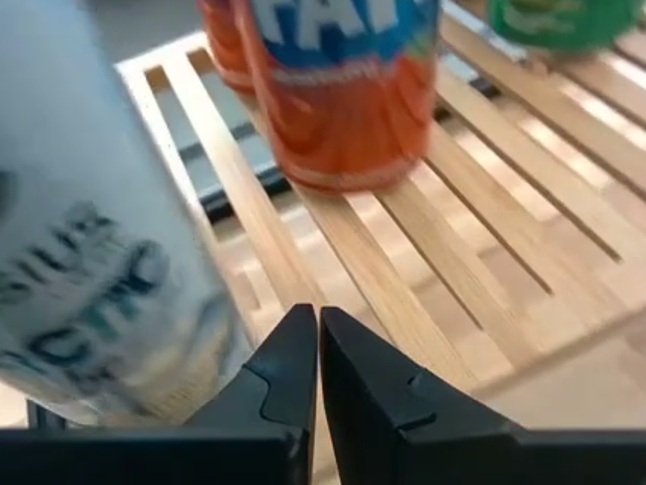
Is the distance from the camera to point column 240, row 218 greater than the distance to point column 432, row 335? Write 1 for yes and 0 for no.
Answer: 1
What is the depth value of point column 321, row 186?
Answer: Roughly 0.189 meters.
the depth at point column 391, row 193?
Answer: About 0.197 meters from the camera.
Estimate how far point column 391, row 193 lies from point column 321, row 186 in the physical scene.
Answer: Straight line: 0.029 meters.
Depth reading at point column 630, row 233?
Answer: Roughly 0.178 meters from the viewpoint.
